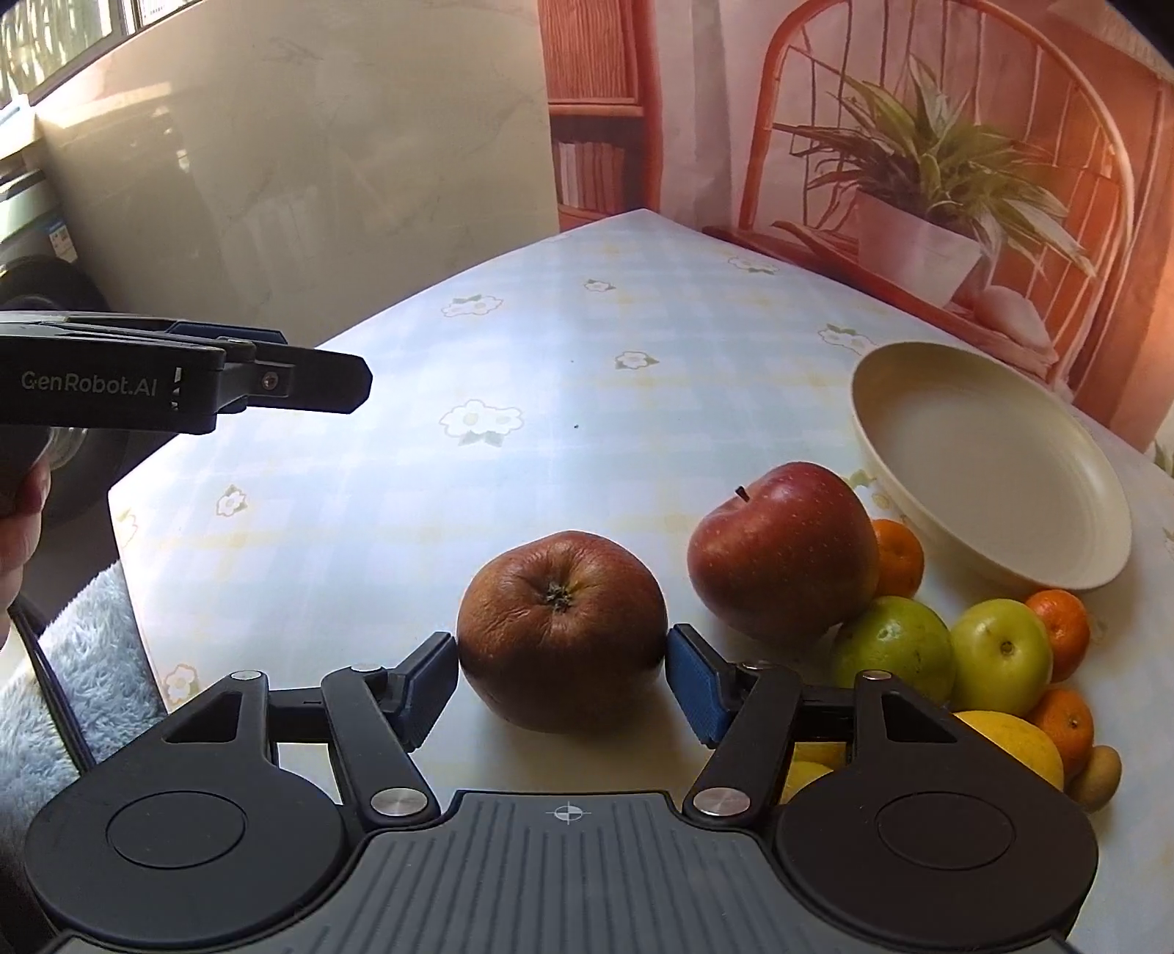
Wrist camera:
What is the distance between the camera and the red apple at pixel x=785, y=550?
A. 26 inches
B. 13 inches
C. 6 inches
C
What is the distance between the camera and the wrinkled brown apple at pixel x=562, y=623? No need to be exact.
5 inches
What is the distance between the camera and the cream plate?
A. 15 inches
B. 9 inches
B
